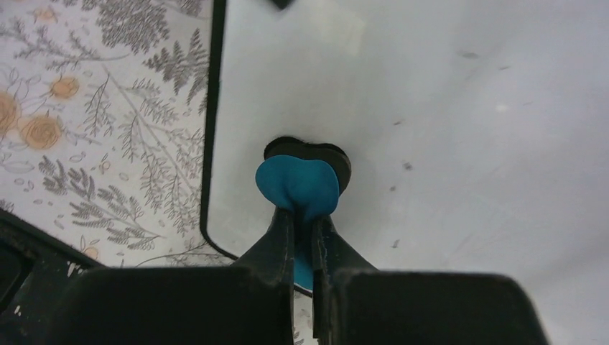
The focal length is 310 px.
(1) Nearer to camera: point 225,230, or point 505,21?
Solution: point 505,21
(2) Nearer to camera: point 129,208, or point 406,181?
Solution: point 406,181
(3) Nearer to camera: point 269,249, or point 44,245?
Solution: point 269,249
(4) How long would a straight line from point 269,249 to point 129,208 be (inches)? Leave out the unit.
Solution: 7.4
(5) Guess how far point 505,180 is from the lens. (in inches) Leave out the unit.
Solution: 4.7
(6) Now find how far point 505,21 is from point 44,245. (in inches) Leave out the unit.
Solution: 11.8
